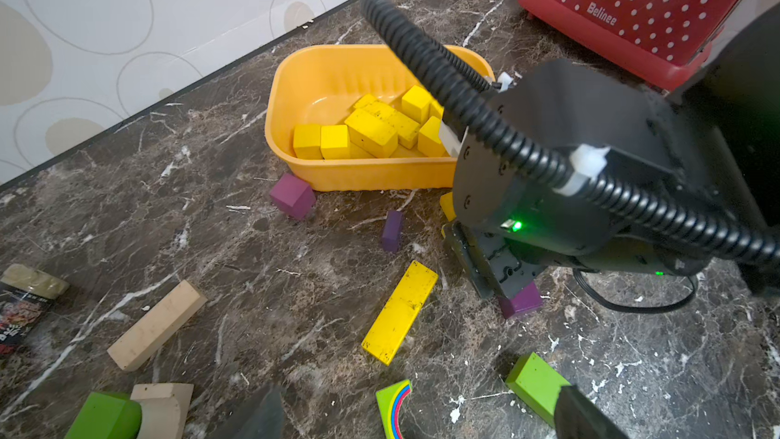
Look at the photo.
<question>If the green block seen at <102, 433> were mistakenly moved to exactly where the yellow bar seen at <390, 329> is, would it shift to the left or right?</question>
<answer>right</answer>
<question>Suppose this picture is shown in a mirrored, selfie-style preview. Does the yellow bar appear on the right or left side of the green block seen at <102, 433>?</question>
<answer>left</answer>
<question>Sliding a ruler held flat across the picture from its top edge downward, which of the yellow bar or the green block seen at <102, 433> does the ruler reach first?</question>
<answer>the yellow bar</answer>
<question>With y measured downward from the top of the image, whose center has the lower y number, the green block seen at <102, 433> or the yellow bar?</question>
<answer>the yellow bar</answer>
